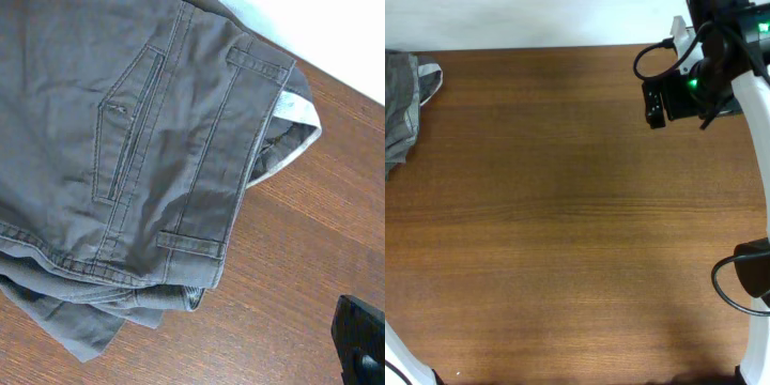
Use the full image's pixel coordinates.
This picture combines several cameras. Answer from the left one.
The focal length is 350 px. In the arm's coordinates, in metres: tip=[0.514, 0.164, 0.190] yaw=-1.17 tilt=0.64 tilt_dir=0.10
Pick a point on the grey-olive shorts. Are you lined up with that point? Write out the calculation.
Grey-olive shorts: at (70, 161)
Where the gripper would land, going straight down: (119, 273)
Gap right in the image ≈ -0.037 m
Gap up in the image ≈ 0.080 m
Image right, in the arm's axes = (cos(yaw), sin(yaw)) = (cos(-1.17), sin(-1.17)) = (0.390, -0.921)
Image up, in the arm's axes = (-sin(yaw), cos(yaw)) = (0.921, 0.390)
Move = gap right × image right + gap up × image up = -0.037 × (0.390, -0.921) + 0.080 × (0.921, 0.390) = (0.059, 0.065) m
Goal = tip + move = (0.514, 0.164) + (0.059, 0.065) = (0.573, 0.229) m
Distance to move = √(0.059² + 0.065²) = 0.088 m
Lined up (within 0.02 m)? 0.088 ≥ 0.02, so no
